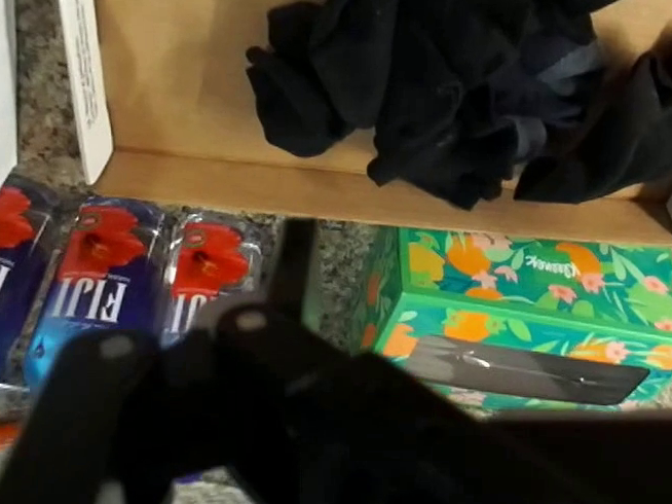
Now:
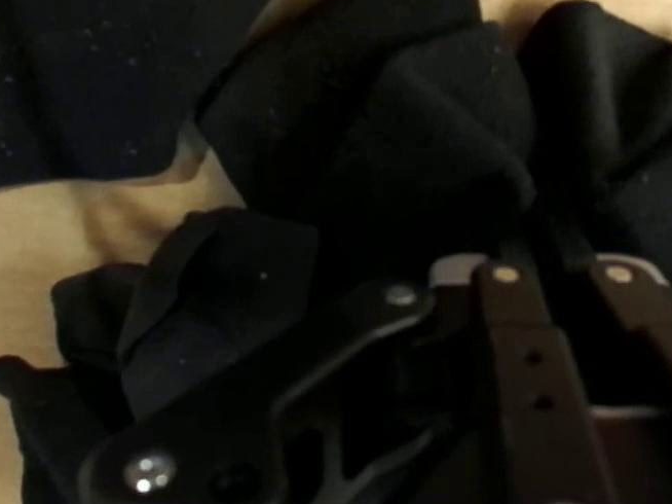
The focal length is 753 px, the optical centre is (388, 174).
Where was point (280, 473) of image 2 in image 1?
on the gripper
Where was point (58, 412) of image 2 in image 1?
[284, 68]
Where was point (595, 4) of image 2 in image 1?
out of view
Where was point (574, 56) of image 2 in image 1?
out of view
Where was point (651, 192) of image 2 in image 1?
out of view
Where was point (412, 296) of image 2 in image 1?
on the gripper
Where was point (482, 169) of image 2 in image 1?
out of view
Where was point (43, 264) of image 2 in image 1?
out of view
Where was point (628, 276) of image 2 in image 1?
on the gripper
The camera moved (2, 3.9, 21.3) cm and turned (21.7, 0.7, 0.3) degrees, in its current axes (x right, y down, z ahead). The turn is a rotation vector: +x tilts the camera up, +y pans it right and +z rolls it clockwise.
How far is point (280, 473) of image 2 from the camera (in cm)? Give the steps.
Match in image 1: it moves with the camera, so can't triangulate
Depth by eye ≈ 8.7 cm
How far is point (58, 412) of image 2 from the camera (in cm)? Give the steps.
Match in image 1: (284, 68)
Lens distortion: small
With the camera's turn undone = (284, 68) rotated by (-21.7, -0.7, -0.3) degrees = (273, 358)
Parallax in x = 273 - 58 = 215 px
Pixels from centre = 273 - 388 = -115 px
Depth = (focal length × move right - pixels from centre × move ahead) / parallax = (753 × 2 - (-115) × 21.3) / 215 = (1506 - (-2449.5)) / 215 = 3955.5 / 215 = 18.4 cm
